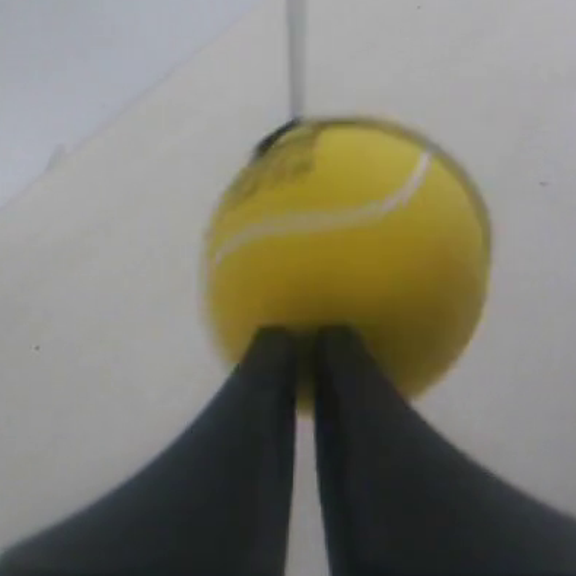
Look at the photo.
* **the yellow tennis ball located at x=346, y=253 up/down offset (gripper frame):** up: 0.017m
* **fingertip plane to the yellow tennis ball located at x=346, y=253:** 0.025m
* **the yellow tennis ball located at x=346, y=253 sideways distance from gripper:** right: 0.006m
